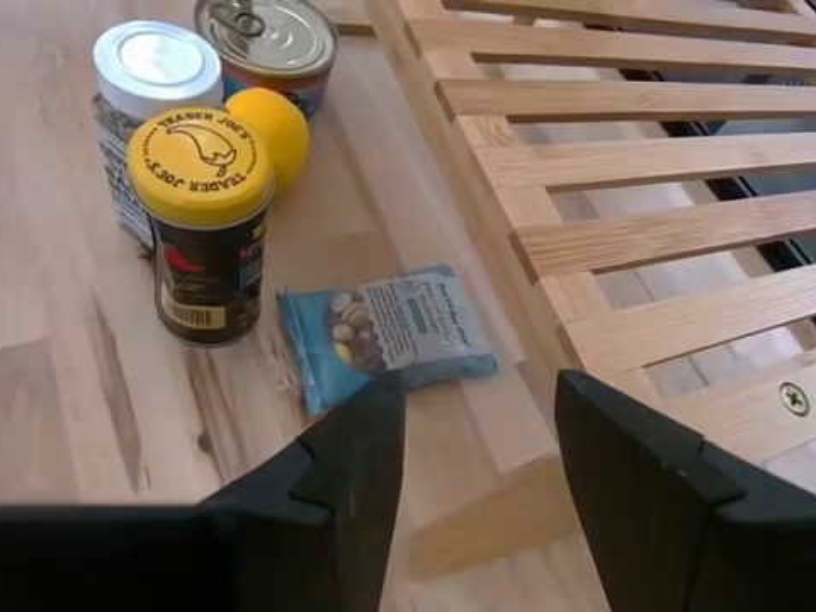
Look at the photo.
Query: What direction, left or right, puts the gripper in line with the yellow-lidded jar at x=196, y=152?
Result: I'm going with left.
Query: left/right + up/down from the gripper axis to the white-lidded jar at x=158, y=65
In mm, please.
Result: The gripper should go 117 mm left and 69 mm up.
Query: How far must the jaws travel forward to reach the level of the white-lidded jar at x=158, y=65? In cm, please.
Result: Close to 13.3 cm.
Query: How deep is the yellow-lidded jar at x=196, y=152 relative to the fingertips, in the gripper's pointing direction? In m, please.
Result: The yellow-lidded jar at x=196, y=152: 0.104 m.
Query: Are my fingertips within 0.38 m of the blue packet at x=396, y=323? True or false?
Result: true
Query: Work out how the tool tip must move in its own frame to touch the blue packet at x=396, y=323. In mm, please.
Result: In the end effector's own frame, reaching the blue packet at x=396, y=323 takes a move of 30 mm left, 52 mm down and 166 mm forward.
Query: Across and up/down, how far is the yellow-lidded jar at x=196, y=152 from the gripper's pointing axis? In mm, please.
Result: Go 95 mm left and 39 mm up.
